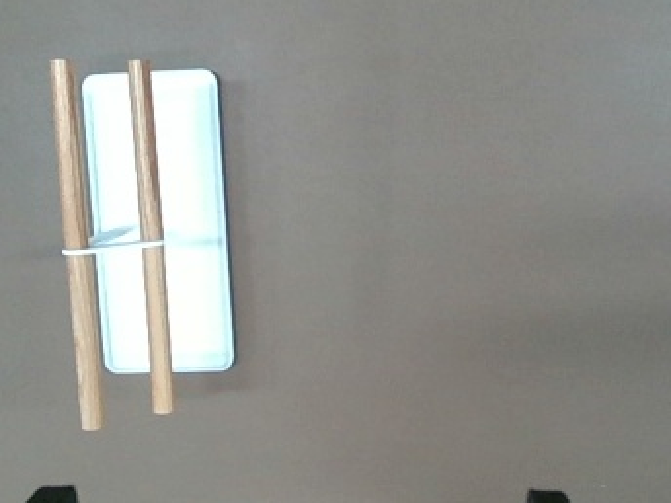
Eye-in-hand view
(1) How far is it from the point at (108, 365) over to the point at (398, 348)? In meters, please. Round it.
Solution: 0.24m
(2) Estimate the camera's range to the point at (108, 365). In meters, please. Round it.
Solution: 0.62m
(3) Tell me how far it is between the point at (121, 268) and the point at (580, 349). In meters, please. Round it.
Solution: 0.37m
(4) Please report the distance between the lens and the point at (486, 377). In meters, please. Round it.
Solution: 0.61m
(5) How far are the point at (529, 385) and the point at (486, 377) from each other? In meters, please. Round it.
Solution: 0.04m
